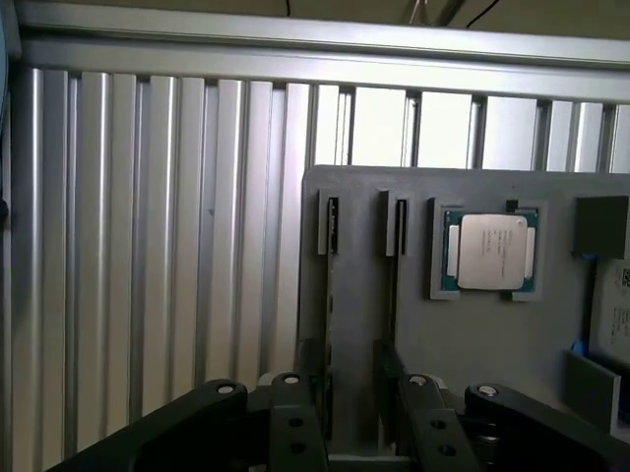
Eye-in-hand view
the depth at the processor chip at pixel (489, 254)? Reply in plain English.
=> The z-distance from the camera to the processor chip at pixel (489, 254) is 0.215 m.
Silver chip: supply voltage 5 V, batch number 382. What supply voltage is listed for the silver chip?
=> The listed supply voltage for the silver chip is 5 V.
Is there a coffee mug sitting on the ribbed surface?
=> No, there isn't.
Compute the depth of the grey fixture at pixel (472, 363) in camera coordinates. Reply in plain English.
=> The z-distance from the camera to the grey fixture at pixel (472, 363) is 0.233 m.
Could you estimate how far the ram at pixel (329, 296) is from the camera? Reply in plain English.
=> From where the picture was taken, the ram at pixel (329, 296) is about 0.215 m away.
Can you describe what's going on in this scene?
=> A black gripper reaches in over a flat grey fixture resting on a ribbed metal surface. The fixture holds a silver processor chip and two thin upright parts in slots, with another part partly in view at the right edge.
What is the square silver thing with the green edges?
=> It looks like a computer processor chip.
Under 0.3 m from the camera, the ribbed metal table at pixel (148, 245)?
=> yes
